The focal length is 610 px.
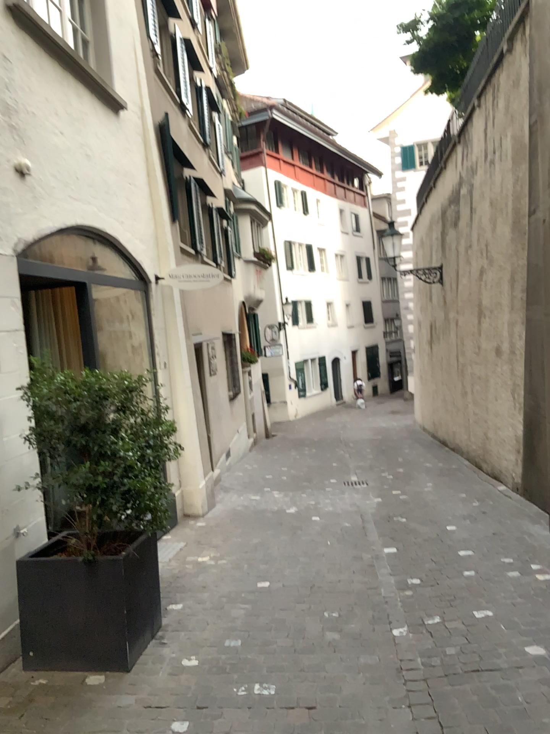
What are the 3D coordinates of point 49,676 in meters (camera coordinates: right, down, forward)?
(-1.20, 1.64, 3.24)

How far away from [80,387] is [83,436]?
0.94 ft

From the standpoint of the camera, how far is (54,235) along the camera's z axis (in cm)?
438

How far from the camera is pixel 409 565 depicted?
4645 millimetres

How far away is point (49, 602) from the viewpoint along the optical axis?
331cm

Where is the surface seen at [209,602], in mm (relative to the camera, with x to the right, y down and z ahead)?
(-448, 1584, 4109)

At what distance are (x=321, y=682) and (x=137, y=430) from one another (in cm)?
165

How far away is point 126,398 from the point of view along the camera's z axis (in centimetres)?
360

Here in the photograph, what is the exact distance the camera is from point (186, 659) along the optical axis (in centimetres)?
332

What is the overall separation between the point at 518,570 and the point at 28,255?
13.0ft

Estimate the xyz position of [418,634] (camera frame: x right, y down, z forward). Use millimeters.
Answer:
(804, 1520, 3480)

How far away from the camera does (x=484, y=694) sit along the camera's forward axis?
279 centimetres

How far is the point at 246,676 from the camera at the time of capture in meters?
3.11

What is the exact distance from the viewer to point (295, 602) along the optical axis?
4.06 meters

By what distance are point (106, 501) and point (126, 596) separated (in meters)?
0.56

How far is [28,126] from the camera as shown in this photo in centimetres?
409
